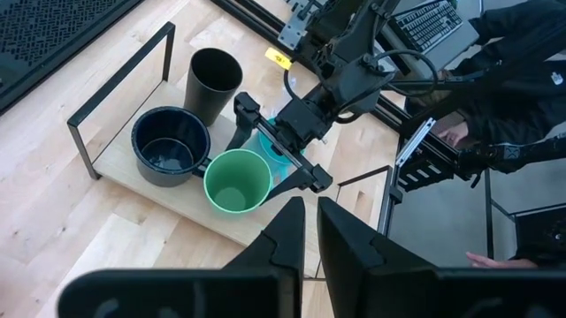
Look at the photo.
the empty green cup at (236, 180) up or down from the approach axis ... down
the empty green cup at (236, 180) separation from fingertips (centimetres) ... 35.8
